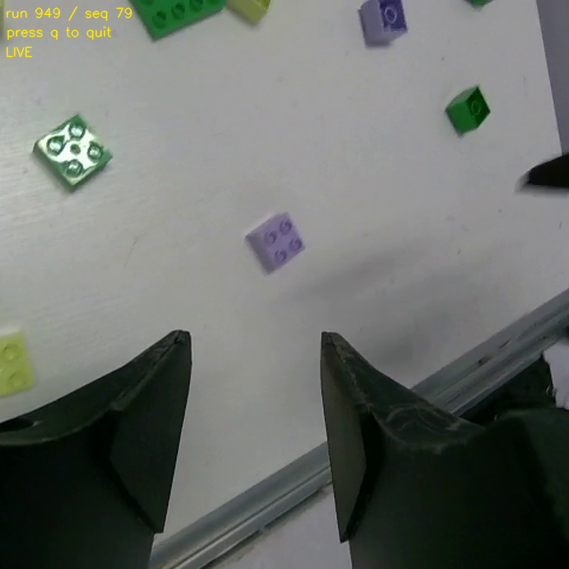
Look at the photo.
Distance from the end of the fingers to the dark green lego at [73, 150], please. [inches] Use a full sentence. The distance separating the dark green lego at [73, 150] from the fingertips is 7.8 inches.
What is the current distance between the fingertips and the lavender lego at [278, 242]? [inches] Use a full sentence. The lavender lego at [278, 242] is located 8.2 inches from the end effector's fingertips.
